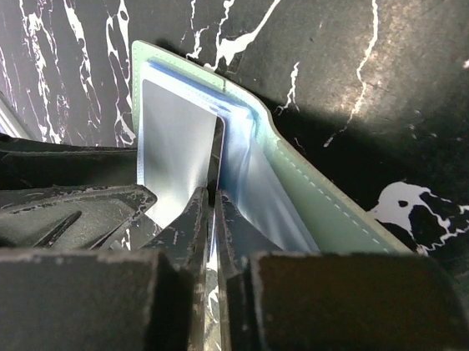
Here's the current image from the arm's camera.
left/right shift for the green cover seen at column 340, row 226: 4.4 cm right.
